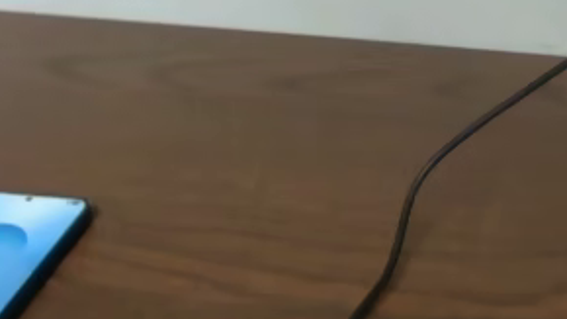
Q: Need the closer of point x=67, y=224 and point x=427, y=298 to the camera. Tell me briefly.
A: Point x=427, y=298 is nearer.
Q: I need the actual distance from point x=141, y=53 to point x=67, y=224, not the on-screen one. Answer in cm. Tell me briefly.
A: approx 25.6cm
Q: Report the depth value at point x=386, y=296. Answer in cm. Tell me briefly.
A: Somewhere near 32.9cm.
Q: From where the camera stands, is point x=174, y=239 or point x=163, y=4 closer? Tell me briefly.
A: The closer one is point x=174, y=239.
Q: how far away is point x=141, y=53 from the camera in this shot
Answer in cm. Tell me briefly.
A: Point x=141, y=53 sits about 59.9cm away.
